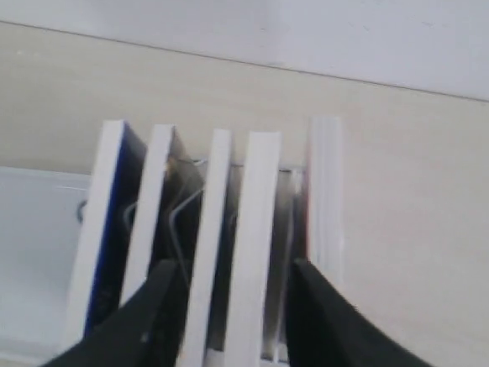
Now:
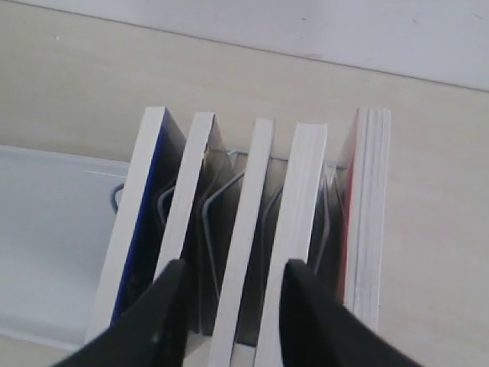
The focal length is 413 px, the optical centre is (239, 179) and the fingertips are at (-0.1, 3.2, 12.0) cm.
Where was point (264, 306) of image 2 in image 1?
[229, 312]
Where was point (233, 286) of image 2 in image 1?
[201, 293]
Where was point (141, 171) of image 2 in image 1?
[103, 184]
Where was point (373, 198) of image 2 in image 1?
[330, 204]
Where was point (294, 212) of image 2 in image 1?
[252, 220]
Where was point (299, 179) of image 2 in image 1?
[255, 187]
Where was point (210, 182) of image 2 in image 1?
[178, 192]
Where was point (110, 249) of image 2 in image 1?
[76, 263]
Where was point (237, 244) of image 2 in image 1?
[204, 252]
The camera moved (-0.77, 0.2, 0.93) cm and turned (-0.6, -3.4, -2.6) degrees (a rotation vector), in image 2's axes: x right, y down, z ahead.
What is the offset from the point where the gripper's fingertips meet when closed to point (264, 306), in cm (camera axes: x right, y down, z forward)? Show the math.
Match in image 1: (229, 312)
Lens distortion: small
Corrected for the turn = (229, 312) rotated by (0.6, 3.4, 2.6) degrees = (248, 307)
Parallax in x = 248 - 264 = -16 px
Pixels from centre = 248 - 239 = 9 px
Depth = (focal length × move right - pixels from centre × move ahead) / parallax = (413 × (-0.77) - 9 × 0.93) / (-16) = (-318.01 - 8.37) / (-16) = -326.38 / (-16) = 20.4 cm
Right of the camera = (x - centre x) × depth / focal length = (264 - 239) × 20.4 / 413 = 1.2 cm
Down from the camera = (y - centre y) × depth / focal length = (306 - 179) × 20.4 / 413 = 6.3 cm
From the fingertips = (right, down, depth) - fingertips = (1.2, 6.3, 20.4) - (-0.1, 3.2, 12.0) = (1.3, 3.1, 8.4) cm
Would the fingertips close on that exact spot? no
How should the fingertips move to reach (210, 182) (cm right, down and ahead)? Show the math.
Match in image 1: (178, 192)
Lens distortion: small
Corrected for the turn = (178, 192) rotated by (0.6, 3.4, 2.6) degrees = (202, 185)
Parallax in x = 202 - 210 = -8 px, too small to triangulate
Depth by eye ≈ 25.8 cm
Right of the camera = (x - centre x) × depth / focal length = (210 - 239) × 25.8 / 413 = -1.8 cm
Down from the camera = (y - centre y) × depth / focal length = (182 - 179) × 25.8 / 413 = 0.2 cm
From the fingertips = (right, down, depth) - fingertips = (-1.8, 0.2, 25.8) - (-0.1, 3.2, 12.0) = (-1.7, -3.0, 13.8) cm
Would the fingertips close on that exact spot? no
